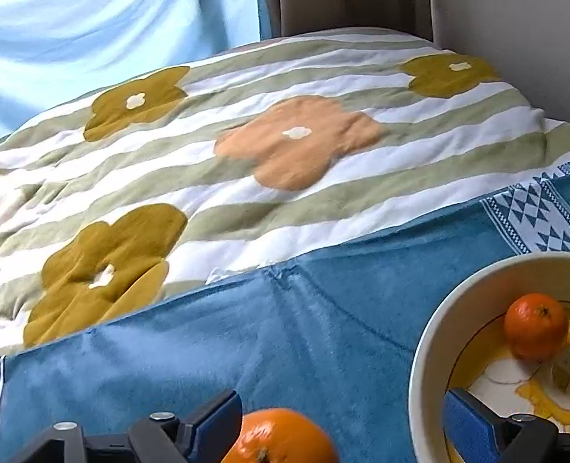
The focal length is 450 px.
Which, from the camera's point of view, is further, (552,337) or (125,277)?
(125,277)

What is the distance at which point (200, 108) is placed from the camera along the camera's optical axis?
928 millimetres

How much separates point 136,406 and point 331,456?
0.131 metres

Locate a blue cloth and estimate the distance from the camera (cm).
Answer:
[291, 314], 27.7 cm

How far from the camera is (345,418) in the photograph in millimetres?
219

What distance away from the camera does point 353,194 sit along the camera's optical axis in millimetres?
667

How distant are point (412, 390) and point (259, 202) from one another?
50.9 cm

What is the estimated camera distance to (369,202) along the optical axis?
2.128 feet

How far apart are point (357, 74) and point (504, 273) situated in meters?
0.797

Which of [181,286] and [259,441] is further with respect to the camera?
[181,286]

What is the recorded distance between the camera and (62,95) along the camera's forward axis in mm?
1322

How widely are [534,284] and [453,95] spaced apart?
0.680 m

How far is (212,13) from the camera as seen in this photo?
134.9 centimetres

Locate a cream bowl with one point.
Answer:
[425, 355]

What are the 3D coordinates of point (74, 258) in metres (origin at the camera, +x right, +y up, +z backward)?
(-0.342, -0.032, -0.660)

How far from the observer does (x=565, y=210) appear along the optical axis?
0.301m

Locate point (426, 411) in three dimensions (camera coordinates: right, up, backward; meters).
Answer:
(0.065, -0.083, -0.186)

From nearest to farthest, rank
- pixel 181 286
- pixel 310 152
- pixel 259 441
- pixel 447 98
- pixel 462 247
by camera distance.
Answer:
pixel 259 441, pixel 462 247, pixel 181 286, pixel 310 152, pixel 447 98

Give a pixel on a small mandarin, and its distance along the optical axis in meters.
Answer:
(536,326), 0.206 meters

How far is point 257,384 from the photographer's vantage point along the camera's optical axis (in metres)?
0.244
